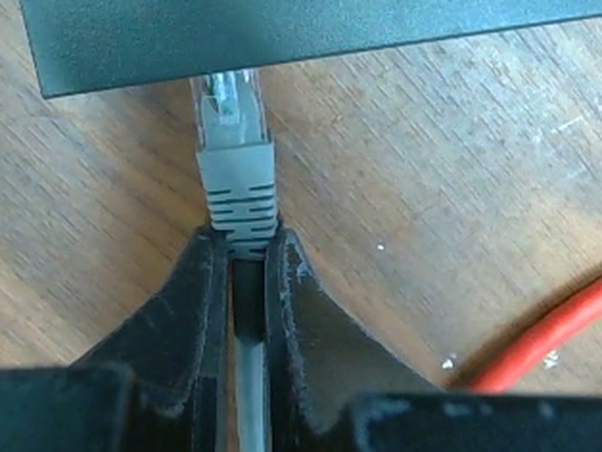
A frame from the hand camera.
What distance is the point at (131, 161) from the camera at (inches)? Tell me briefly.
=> The camera is 5.7 inches from the point at (131, 161).
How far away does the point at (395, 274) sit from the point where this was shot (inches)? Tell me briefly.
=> About 6.3 inches from the camera.
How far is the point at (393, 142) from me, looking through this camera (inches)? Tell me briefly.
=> Estimated at 5.8 inches.
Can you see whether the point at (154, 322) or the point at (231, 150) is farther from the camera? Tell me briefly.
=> The point at (231, 150), by depth.
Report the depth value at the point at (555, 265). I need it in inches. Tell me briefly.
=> 6.3 inches or so.
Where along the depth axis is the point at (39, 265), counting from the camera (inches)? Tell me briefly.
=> Depth: 6.0 inches.
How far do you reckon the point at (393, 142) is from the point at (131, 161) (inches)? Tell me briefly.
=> That's roughly 2.0 inches.
